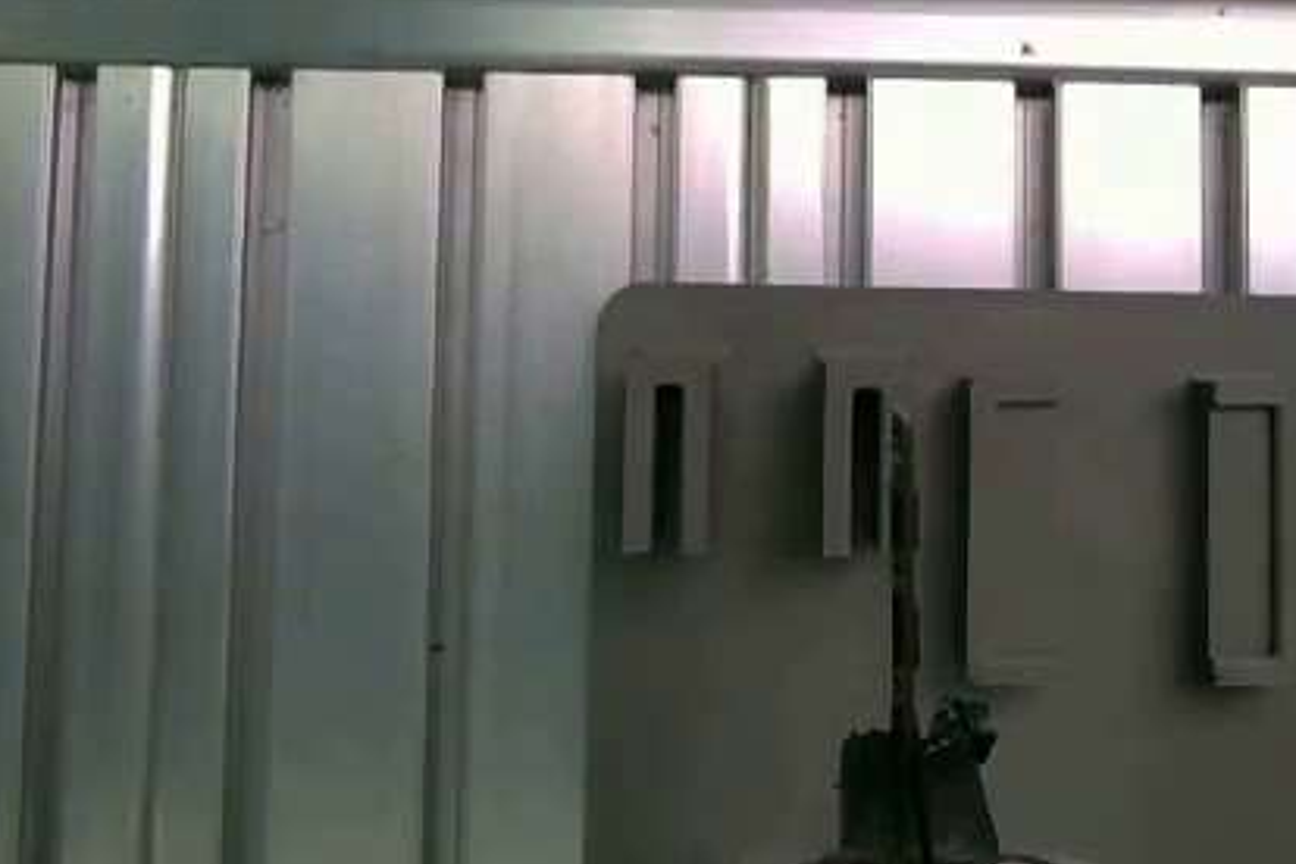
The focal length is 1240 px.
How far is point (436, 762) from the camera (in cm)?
24.6
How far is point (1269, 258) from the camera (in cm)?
25.8
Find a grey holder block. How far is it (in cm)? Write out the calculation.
Pixel: (1250, 424)
Opposite edges: (1247, 380), (1247, 684)
Size in pixels = 684 - 380 = 304 px
Physical size ~ 5.8 cm
Distance = focal length * physical size / size in pixels = 1240 * 5.8 / 304 = 23.7 cm
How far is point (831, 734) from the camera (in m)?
0.244
